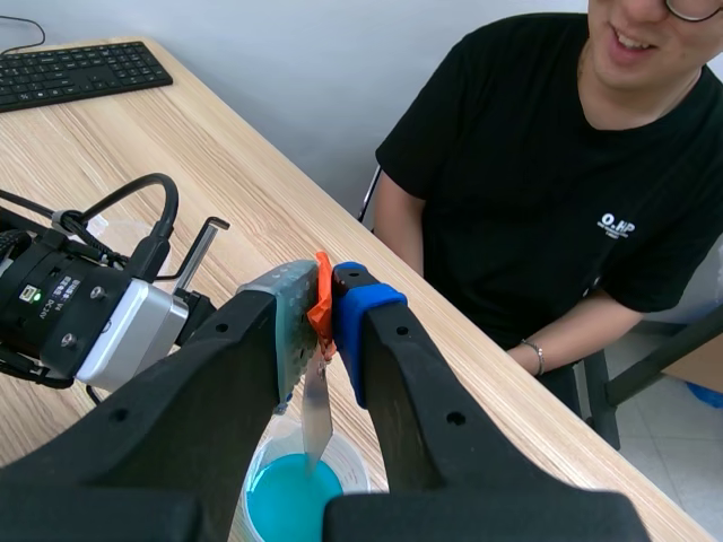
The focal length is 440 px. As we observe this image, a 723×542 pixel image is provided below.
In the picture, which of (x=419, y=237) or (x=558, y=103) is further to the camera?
(x=419, y=237)

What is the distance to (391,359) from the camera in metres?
0.083

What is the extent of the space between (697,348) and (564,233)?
26.89 inches

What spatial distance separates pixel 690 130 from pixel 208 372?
667 millimetres

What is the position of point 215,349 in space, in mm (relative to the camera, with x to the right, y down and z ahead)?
(-27, 15, 79)

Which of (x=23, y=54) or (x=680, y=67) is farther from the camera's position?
(x=23, y=54)

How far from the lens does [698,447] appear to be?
58.01 inches

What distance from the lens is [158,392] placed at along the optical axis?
0.068 m

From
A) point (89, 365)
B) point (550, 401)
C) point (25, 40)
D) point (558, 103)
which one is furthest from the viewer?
point (25, 40)

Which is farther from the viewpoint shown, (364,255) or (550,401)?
(364,255)

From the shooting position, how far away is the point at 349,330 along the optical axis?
109 mm

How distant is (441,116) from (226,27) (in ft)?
1.462

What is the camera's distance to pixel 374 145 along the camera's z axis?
1003mm

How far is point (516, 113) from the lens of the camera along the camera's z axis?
60.0cm

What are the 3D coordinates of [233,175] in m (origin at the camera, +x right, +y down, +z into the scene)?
(-0.192, -0.132, 0.628)

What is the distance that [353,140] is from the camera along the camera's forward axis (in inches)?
39.02

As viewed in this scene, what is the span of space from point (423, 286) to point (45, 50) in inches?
26.66

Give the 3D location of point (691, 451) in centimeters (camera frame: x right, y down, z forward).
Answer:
(108.5, 61.3, 146.1)

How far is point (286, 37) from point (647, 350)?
1.661m

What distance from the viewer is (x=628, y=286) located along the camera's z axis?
69.0 cm

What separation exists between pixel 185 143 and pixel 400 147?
0.324 meters

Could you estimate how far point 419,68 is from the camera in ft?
2.871

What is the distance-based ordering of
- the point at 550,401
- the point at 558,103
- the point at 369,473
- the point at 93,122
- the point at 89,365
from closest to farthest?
the point at 89,365, the point at 369,473, the point at 550,401, the point at 558,103, the point at 93,122
